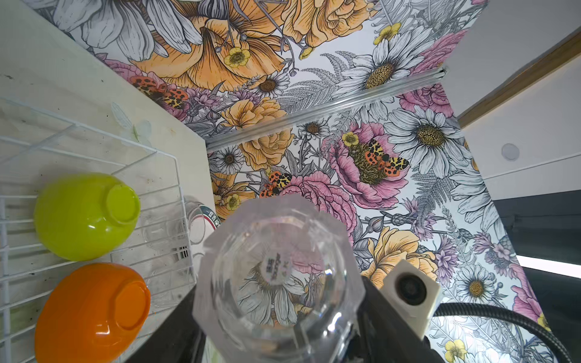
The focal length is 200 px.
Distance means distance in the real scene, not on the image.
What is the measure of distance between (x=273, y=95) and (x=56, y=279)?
2.024 ft

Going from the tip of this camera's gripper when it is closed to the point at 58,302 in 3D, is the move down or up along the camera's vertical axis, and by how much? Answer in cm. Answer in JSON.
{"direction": "down", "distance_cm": 7.7}

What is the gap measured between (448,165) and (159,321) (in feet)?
3.079

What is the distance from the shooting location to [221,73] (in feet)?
1.770

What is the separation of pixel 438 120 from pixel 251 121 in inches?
27.87

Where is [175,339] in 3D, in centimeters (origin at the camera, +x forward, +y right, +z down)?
(6.6, -3.5, 5.0)

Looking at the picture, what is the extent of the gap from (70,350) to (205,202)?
47.3cm

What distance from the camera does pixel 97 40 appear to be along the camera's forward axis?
15.18 inches

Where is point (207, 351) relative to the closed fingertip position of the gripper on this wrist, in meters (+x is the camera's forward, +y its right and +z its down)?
(0.159, -0.092, 0.154)

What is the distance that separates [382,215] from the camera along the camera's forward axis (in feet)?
2.393

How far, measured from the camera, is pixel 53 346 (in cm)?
20.3

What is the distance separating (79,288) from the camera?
229mm

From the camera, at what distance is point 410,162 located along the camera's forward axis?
2.456ft

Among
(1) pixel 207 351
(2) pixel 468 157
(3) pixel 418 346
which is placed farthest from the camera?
(2) pixel 468 157

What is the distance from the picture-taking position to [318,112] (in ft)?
2.684

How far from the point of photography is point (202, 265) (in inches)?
3.37

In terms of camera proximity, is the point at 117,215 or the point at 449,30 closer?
the point at 117,215

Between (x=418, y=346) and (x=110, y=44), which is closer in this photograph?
(x=418, y=346)

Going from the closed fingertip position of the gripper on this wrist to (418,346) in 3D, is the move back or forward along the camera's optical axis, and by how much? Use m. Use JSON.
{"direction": "back", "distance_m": 0.033}

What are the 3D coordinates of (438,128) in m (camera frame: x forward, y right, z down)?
(0.757, 0.579, -0.162)

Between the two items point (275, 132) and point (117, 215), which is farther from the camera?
point (275, 132)

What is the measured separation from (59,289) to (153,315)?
0.193 m

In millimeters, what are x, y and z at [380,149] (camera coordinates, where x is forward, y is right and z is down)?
(773, 368, -89)

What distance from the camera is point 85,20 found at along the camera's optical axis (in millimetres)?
351

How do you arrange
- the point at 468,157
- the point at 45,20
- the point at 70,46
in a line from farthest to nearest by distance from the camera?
the point at 468,157, the point at 70,46, the point at 45,20

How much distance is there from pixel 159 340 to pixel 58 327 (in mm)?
259

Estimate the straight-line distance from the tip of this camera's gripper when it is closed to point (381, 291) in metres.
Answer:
0.124
